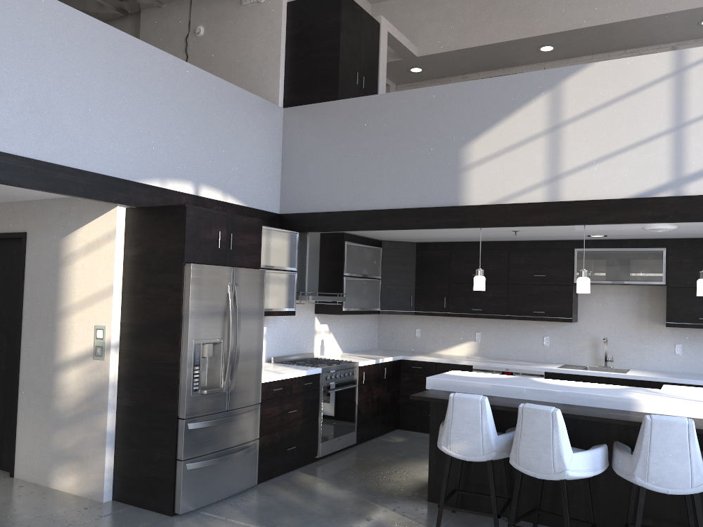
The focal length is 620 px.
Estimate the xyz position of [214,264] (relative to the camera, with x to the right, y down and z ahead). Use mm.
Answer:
(-1026, 8, 4646)

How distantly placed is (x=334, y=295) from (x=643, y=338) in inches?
134

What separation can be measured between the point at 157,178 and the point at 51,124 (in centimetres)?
96

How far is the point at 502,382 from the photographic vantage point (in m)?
4.68

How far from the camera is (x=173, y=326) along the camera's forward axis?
4388mm

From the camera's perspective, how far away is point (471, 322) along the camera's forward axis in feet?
25.3

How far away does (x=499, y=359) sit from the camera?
732cm

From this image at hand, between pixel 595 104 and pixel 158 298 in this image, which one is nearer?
pixel 158 298

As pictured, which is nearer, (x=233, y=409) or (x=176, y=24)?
(x=233, y=409)

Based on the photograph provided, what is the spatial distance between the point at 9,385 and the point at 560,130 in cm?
507

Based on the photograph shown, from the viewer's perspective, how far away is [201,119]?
539 cm

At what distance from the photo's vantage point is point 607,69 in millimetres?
4891

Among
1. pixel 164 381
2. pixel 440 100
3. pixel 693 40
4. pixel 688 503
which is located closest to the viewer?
pixel 688 503

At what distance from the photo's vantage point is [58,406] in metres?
4.84

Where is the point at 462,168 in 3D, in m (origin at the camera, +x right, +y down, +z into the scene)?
(0.97, -0.83, 5.43)

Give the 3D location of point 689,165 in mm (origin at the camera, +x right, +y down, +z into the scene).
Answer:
(2485, -717, 4564)

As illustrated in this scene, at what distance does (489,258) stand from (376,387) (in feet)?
6.62

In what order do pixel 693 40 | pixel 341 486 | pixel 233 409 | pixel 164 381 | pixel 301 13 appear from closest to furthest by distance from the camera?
pixel 164 381
pixel 233 409
pixel 341 486
pixel 301 13
pixel 693 40

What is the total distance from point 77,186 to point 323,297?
103 inches

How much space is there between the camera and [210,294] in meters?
4.51

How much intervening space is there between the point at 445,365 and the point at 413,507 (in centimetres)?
264

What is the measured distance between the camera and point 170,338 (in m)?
4.40
